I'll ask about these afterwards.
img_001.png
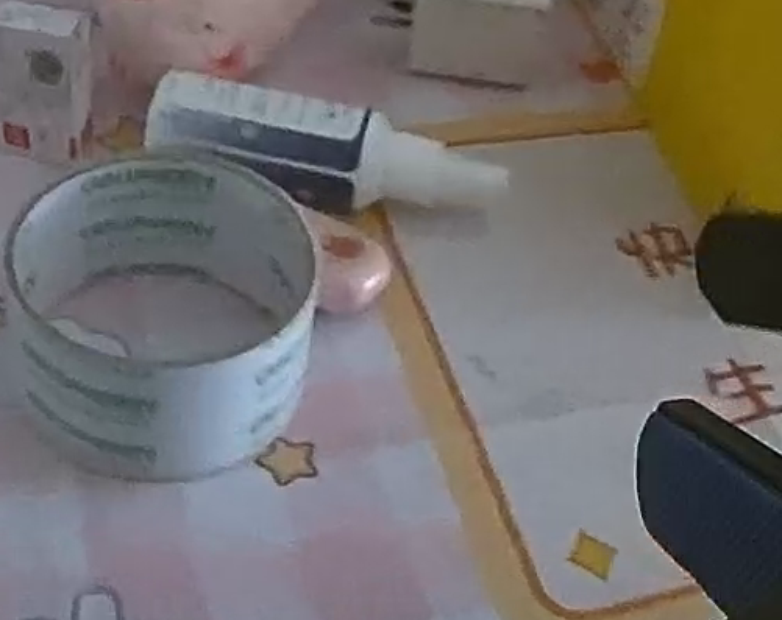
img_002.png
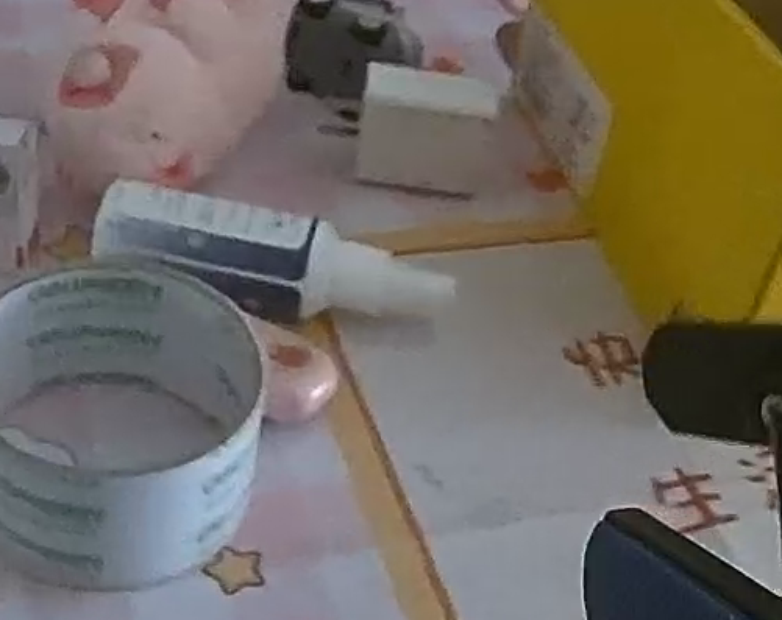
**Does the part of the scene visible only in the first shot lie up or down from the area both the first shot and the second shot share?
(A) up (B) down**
(B)

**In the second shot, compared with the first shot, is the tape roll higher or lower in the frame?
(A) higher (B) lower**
(B)

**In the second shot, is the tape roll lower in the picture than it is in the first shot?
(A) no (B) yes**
(B)

